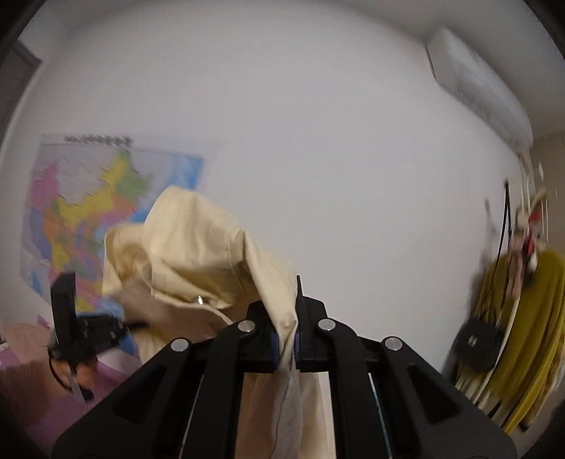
The depth at pixel <117, 188> is 448 mm.
Along the camera's viewing axis, pixel <368, 278> is 511 mm out.
Pixel <405, 185> appears at a camera distance of 526 mm.
In this image, the depth of pixel <427, 346> is roughly 505 mm.
Pixel <271, 243> sits 490 mm from the camera.
